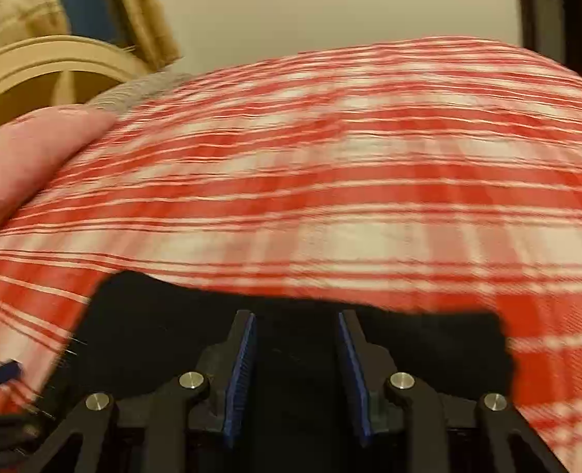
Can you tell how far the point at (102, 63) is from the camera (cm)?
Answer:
about 122.5cm
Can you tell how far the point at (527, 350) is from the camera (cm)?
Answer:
about 13.7cm
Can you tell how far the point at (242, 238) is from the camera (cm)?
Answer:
about 28.9cm
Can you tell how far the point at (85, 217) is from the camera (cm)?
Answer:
about 40.8cm
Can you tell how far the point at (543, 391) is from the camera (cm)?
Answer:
about 11.6cm
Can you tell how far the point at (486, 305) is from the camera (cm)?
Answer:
about 16.9cm
